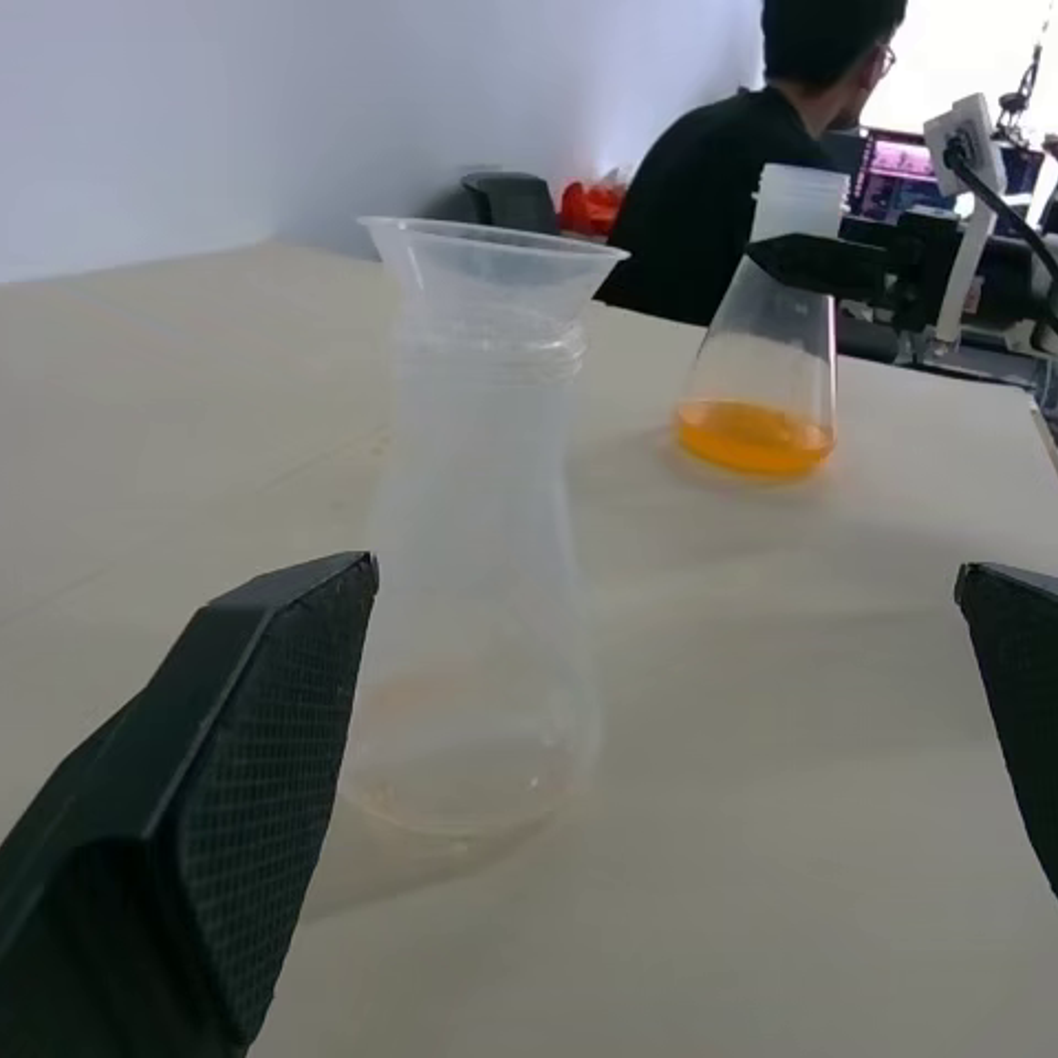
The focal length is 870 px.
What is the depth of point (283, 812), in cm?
7.2
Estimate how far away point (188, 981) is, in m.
0.06
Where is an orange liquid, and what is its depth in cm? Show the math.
Location: (752, 439)
Opposite edges: (676, 424), (828, 454)
Apparent size = √((828 − 676)² + (454 − 424)²) = 155 px
Physical size ≈ 8.2 cm
Distance from the camera = focal length × physical size / apparent size = 870 × 8.2 / 155 = 46.0 cm
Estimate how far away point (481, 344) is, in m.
0.17
